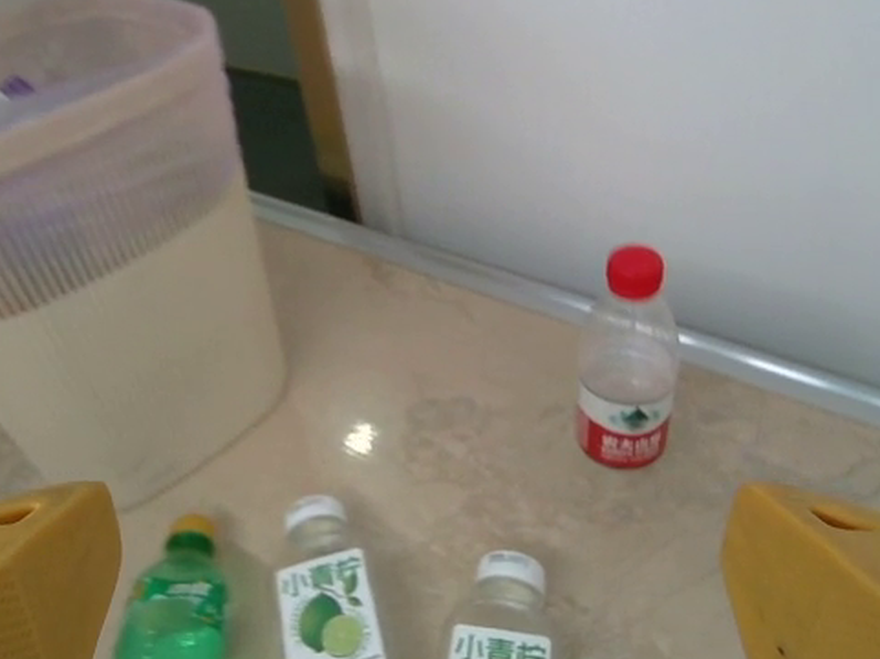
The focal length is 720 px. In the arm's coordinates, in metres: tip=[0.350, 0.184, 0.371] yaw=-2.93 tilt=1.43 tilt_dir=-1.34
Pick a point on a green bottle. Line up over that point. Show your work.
Green bottle: at (169, 654)
Spot straight below the gripper: below the picture
Error right in the picture: about -0.170 m
Error up in the picture: about 0.137 m
Picture right, in the arm's axes = (cos(yaw), sin(yaw)) = (cos(-2.93), sin(-2.93)) = (-0.978, -0.210)
Picture up, in the arm's axes = (-sin(yaw), cos(yaw)) = (0.210, -0.978)
Move = error right * picture right + error up * picture up = -0.170 * (-0.978, -0.210) + 0.137 * (0.210, -0.978) = (0.195, -0.098) m
Goal = tip + move = (0.350, 0.184) + (0.195, -0.098) = (0.545, 0.086) m
Distance to move = sqrt(0.195^2 + (-0.098)^2) = 0.218 m
Already lined up (within 0.02 m)? 0.218 >= 0.02, so no
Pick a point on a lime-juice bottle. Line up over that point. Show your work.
Lime-juice bottle: at (332, 637)
Spot straight below the gripper: below the picture
Error right in the picture: about -0.082 m
Error up in the picture: about 0.146 m
Picture right, in the arm's axes = (cos(yaw), sin(yaw)) = (cos(-2.93), sin(-2.93)) = (-0.978, -0.210)
Picture up, in the arm's axes = (-sin(yaw), cos(yaw)) = (0.210, -0.978)
Move = error right * picture right + error up * picture up = -0.082 * (-0.978, -0.210) + 0.146 * (0.210, -0.978) = (0.111, -0.126) m
Goal = tip + move = (0.350, 0.184) + (0.111, -0.126) = (0.461, 0.058) m
Distance to move = sqrt(0.111^2 + (-0.126)^2) = 0.168 m
Already lined up (within 0.02 m)? 0.168 >= 0.02, so no
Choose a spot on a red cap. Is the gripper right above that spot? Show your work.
Red cap: at (635, 266)
Spot straight below the gripper: below the picture
Error right in the picture: about 0.103 m
Error up in the picture: about 0.275 m
Picture right, in the arm's axes = (cos(yaw), sin(yaw)) = (cos(-2.93), sin(-2.93)) = (-0.978, -0.210)
Picture up, in the arm's axes = (-sin(yaw), cos(yaw)) = (0.210, -0.978)
Move = error right * picture right + error up * picture up = 0.103 * (-0.978, -0.210) + 0.275 * (0.210, -0.978) = (-0.043, -0.291) m
Goal = tip + move = (0.350, 0.184) + (-0.043, -0.291) = (0.307, -0.107) m
Distance to move = sqrt((-0.043)^2 + (-0.291)^2) = 0.294 m
Lined up (within 0.02 m)? 0.294 >= 0.02, so no
